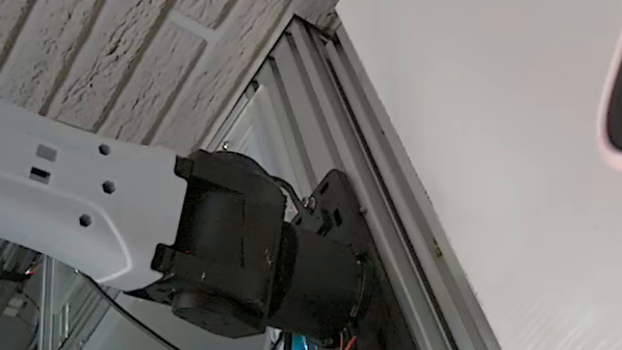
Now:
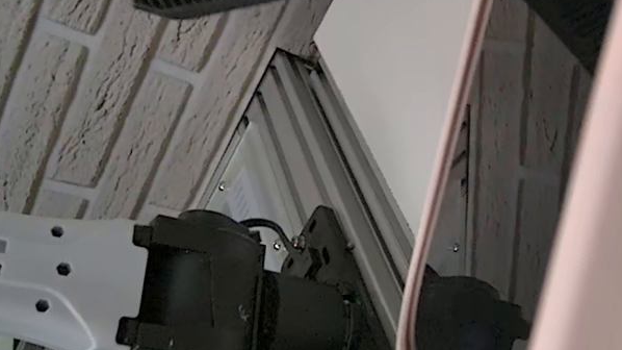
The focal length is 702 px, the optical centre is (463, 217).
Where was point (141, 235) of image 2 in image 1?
[182, 166]
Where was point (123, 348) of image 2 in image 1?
[154, 274]
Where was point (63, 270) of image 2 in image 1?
[108, 188]
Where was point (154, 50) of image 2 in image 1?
[173, 1]
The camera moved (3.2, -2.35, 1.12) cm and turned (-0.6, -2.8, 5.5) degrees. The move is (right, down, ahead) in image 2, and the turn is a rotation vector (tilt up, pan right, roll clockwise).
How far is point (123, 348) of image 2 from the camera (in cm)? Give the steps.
Match in image 1: (154, 274)
Lens distortion: small, but non-square pixels can throw off triangulation
Depth ≈ 35.7 cm
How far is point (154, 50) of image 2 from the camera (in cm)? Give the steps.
Match in image 1: (173, 1)
Lens distortion: small, but non-square pixels can throw off triangulation
Depth ≈ 64.4 cm
